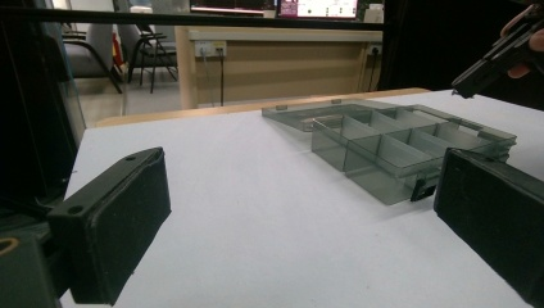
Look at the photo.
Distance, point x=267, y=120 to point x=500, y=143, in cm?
29.9 centimetres
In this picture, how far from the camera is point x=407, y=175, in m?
0.243 metres
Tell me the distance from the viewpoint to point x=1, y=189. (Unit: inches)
46.4 inches
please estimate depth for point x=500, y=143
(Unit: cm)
29.5 centimetres
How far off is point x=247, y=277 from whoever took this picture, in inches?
7.3 inches
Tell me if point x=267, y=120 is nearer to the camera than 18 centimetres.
no
